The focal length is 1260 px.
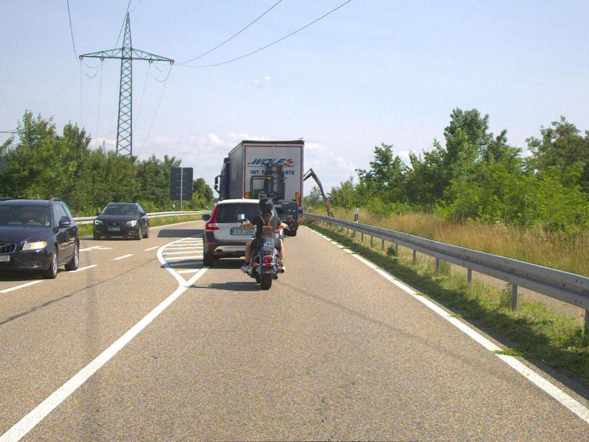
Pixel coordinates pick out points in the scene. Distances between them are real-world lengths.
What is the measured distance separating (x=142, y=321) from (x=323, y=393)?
5.87 metres

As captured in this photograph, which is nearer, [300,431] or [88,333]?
[300,431]

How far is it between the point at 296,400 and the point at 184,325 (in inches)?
222

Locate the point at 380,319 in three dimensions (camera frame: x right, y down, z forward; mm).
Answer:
(1085, 1229, 15825)

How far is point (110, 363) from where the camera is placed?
11449mm

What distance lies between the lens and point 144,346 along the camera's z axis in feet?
42.0

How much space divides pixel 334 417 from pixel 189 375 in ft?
7.72

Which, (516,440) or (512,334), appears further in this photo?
(512,334)

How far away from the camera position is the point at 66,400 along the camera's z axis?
9.37m

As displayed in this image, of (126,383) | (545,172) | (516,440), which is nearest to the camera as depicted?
(516,440)

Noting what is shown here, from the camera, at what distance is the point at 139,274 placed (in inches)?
979

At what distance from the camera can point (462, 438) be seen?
8001 millimetres

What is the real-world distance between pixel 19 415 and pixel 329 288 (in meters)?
12.8

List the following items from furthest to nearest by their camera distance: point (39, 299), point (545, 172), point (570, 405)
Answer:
point (545, 172)
point (39, 299)
point (570, 405)

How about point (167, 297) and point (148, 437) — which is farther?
point (167, 297)

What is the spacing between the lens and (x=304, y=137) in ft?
172

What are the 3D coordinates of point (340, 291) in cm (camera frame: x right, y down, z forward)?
(76, 115, 2078)

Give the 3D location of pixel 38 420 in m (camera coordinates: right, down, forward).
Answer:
(-1.74, 1.34, 8.61)

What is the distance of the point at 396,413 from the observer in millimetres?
9016

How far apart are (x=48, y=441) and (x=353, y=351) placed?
16.9ft

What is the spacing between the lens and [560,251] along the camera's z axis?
2878 centimetres

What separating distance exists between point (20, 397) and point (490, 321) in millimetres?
7607

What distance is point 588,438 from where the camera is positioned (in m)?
8.03
